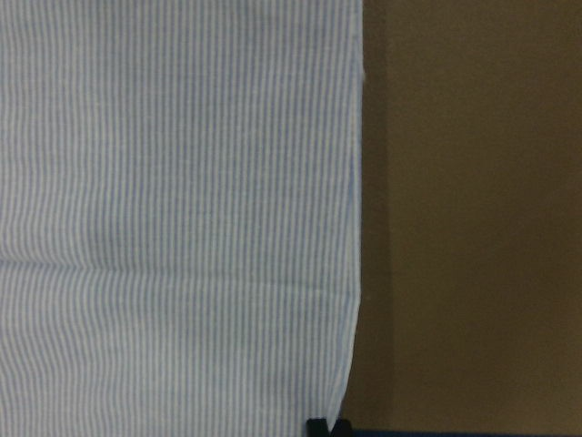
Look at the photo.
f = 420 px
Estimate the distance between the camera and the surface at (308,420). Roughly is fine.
Approx. 154 mm
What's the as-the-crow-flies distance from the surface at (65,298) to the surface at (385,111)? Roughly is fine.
Approx. 132 mm
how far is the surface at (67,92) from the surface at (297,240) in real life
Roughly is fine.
Approx. 97 mm
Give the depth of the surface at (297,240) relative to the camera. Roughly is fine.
Approx. 149 mm
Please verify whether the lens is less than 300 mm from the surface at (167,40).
Yes
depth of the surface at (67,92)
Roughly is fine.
Approx. 148 mm
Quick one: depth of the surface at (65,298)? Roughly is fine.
Approx. 153 mm
